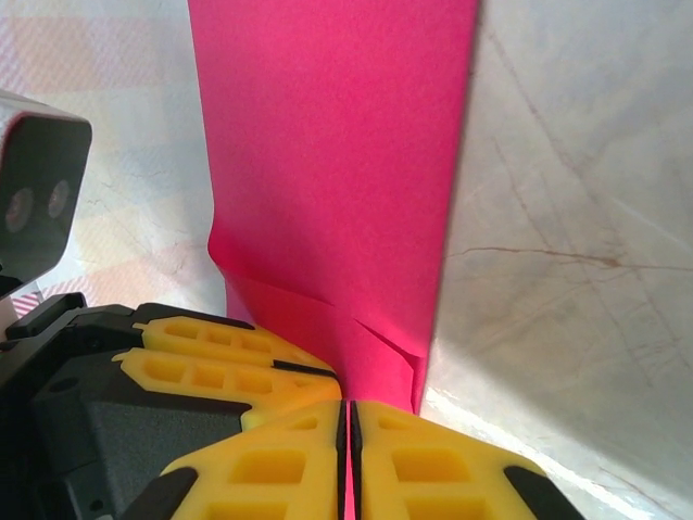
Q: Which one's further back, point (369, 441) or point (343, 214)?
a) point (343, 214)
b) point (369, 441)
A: a
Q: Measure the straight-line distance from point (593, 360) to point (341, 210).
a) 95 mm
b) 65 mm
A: b
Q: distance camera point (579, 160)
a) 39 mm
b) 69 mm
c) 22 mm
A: b
